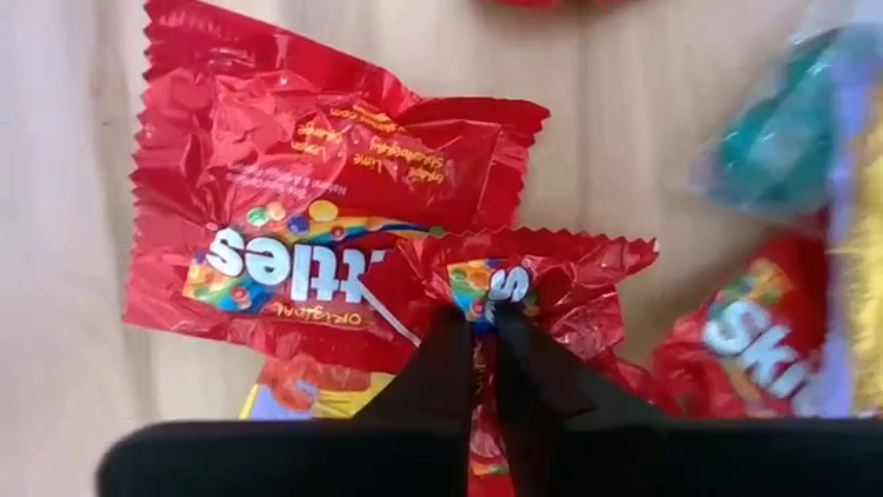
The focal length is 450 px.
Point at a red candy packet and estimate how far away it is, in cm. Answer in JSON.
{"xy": [308, 164], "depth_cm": 9.2}
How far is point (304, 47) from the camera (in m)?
0.09
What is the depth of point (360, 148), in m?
0.09
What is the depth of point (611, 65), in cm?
10.2
